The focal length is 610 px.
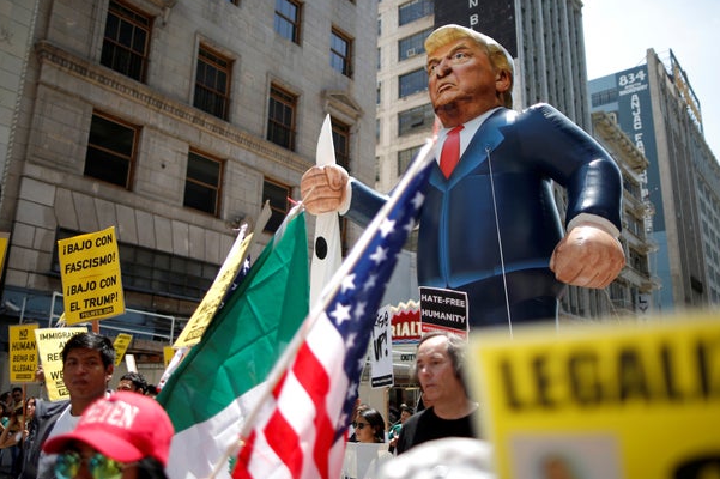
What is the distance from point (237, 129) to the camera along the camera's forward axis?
17.3m

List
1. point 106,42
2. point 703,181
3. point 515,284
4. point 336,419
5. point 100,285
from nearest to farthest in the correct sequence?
point 336,419
point 515,284
point 100,285
point 106,42
point 703,181

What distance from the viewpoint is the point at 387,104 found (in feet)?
123

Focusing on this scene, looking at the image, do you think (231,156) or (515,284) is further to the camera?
(231,156)

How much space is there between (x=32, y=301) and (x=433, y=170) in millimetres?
11513

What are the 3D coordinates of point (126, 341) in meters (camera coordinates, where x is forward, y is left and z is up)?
(8.31, 3.28, -1.44)

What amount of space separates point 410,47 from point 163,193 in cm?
2603

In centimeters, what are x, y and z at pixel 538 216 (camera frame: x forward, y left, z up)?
(324, -94, 12)

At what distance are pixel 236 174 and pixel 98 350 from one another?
14.2 m

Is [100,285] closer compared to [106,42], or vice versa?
[100,285]

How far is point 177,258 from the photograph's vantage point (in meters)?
15.4

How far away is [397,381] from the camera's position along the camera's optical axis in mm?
18686

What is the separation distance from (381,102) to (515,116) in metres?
35.4

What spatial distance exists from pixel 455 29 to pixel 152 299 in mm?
12756

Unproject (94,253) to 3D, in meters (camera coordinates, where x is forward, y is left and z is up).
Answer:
(6.49, 2.91, -0.15)

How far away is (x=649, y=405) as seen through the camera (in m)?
0.74

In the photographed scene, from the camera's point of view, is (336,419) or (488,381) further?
(336,419)

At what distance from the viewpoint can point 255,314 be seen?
128 inches

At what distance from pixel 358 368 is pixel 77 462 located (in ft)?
3.22

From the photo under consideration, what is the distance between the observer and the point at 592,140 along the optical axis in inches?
127

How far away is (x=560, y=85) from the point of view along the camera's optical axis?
41.8m

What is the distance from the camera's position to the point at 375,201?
3.88 meters

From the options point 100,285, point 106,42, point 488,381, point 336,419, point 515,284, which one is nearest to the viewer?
point 488,381
